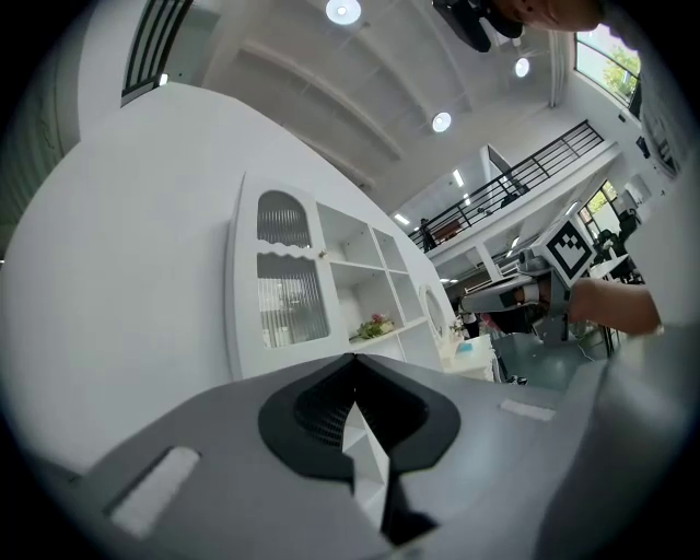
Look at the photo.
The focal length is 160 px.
The door at (290,279) and point (384,293) differ in depth, and the closer of them is the door at (290,279).
Point (258,188) and point (391,317) differ in depth, and the closer of them is point (258,188).
Point (386,330) and point (356,158) differ in depth, and the closer of them is point (386,330).
The door at (290,279) and point (383,136) are 516.7 centimeters apart.
Point (270,269) lies at roughly 40.2 centimeters from the camera.
